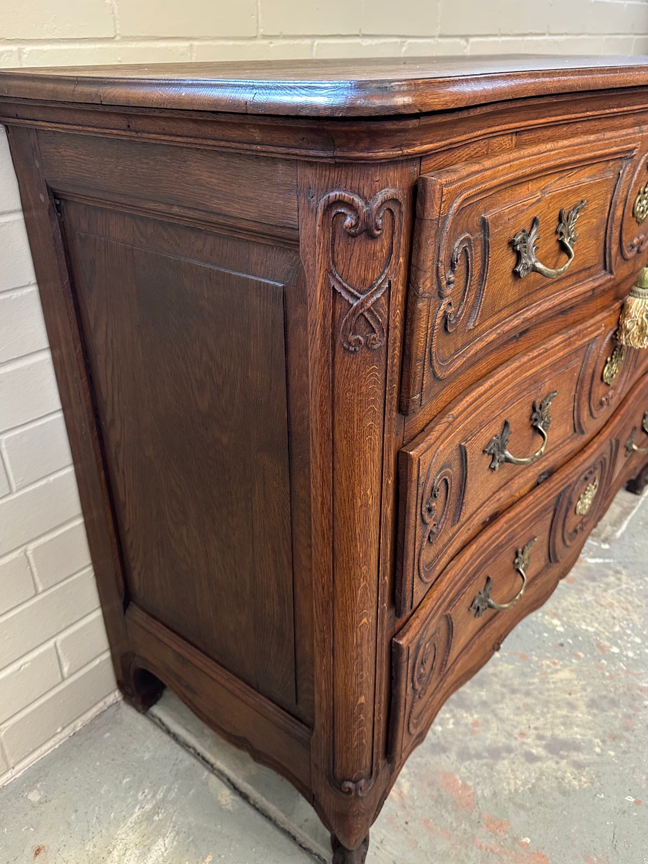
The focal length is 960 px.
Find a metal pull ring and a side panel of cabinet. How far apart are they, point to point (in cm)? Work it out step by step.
Metal pull ring: pixel (485, 591), depth ≈ 121.1 cm
Side panel of cabinet: pixel (185, 411), depth ≈ 103.9 cm
Difference across the image ≈ 41.9 cm
Depth difference = 121.1 - 103.9 = 17.2 cm
Straight-line distance = √(difference across the image² + depth difference²) = √(41.9² + 17.2²) = 45.3 cm
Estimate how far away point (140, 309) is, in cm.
101.5
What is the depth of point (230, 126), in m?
0.801
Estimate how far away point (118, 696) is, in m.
1.429
